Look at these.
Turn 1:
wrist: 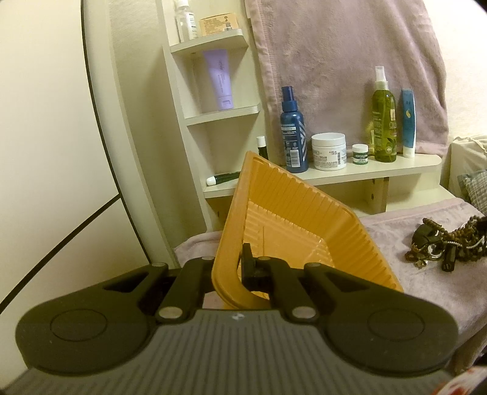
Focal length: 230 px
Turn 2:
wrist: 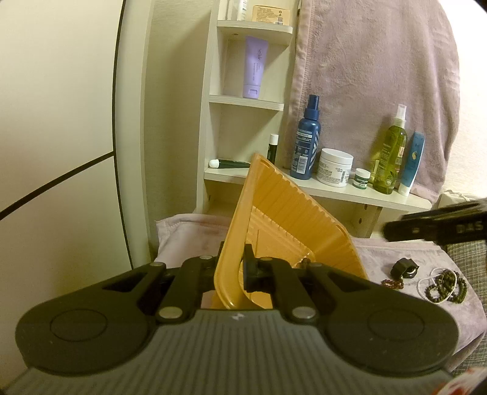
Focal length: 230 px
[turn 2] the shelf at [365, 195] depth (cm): 37.7
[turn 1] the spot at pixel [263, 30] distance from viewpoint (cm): 33.7
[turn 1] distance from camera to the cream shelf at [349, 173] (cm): 35.7
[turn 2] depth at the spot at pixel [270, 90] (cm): 40.5
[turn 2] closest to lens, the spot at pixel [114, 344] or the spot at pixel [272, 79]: spot at pixel [114, 344]
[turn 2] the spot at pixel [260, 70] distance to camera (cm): 34.3
